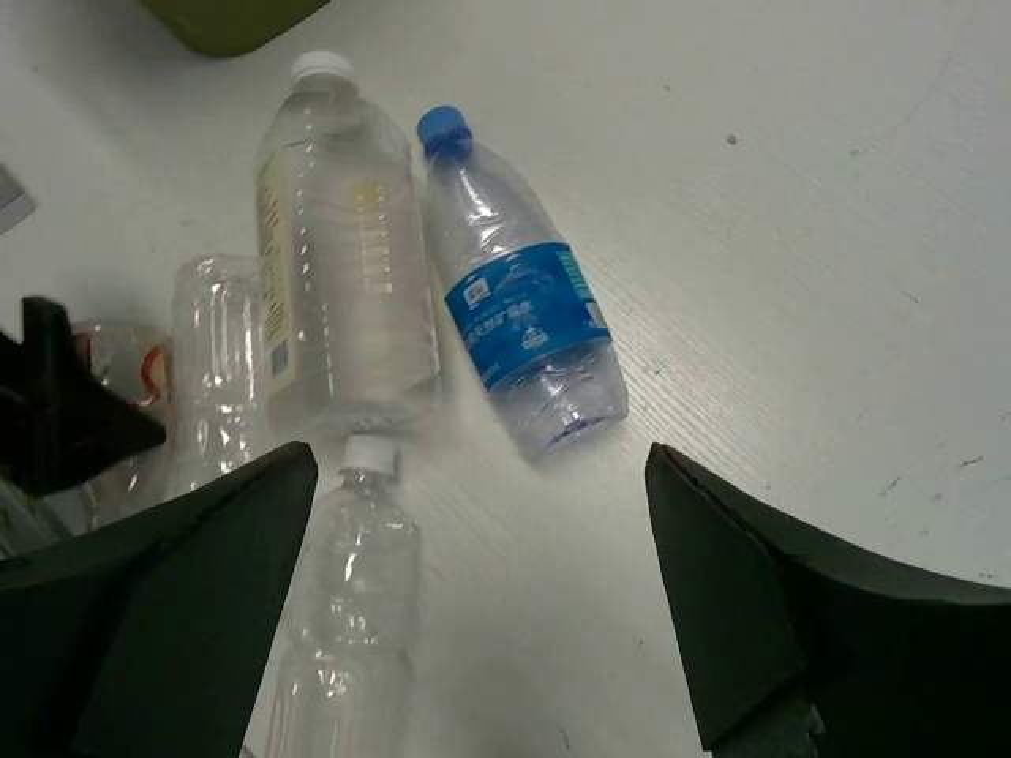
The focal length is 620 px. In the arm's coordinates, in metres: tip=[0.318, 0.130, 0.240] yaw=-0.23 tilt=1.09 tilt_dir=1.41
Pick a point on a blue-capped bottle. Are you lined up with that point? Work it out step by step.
Blue-capped bottle: at (528, 316)
Going straight down, the gripper lands at: (548, 492)
Error right in the picture ≈ -0.006 m
Error up in the picture ≈ 0.093 m
Picture right, in the arm's axes = (cos(yaw), sin(yaw)) = (cos(-0.23), sin(-0.23)) = (0.974, -0.228)
Picture up, in the arm's axes = (-sin(yaw), cos(yaw)) = (0.228, 0.974)
Move = error right × picture right + error up × picture up = -0.006 × (0.974, -0.228) + 0.093 × (0.228, 0.974) = (0.015, 0.092) m
Target = tip + move = (0.318, 0.130) + (0.015, 0.092) = (0.333, 0.222) m
Distance to move = √(0.015² + 0.092²) = 0.093 m
Lined up (within 0.02 m)? 0.093 ≥ 0.02, so no
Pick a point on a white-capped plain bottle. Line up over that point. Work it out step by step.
White-capped plain bottle: at (349, 327)
Going straight down, the gripper lands at: (548, 492)
Error right in the picture ≈ -0.096 m
Error up in the picture ≈ 0.081 m
Picture right, in the arm's axes = (cos(yaw), sin(yaw)) = (cos(-0.23), sin(-0.23)) = (0.974, -0.228)
Picture up, in the arm's axes = (-sin(yaw), cos(yaw)) = (0.228, 0.974)
Move = error right × picture right + error up × picture up = -0.096 × (0.974, -0.228) + 0.081 × (0.228, 0.974) = (-0.075, 0.101) m
Target = tip + move = (0.318, 0.130) + (-0.075, 0.101) = (0.243, 0.231) m
Distance to move = √((-0.075)² + 0.101²) = 0.126 m
Already lined up (within 0.02 m)? 0.126 ≥ 0.02, so no
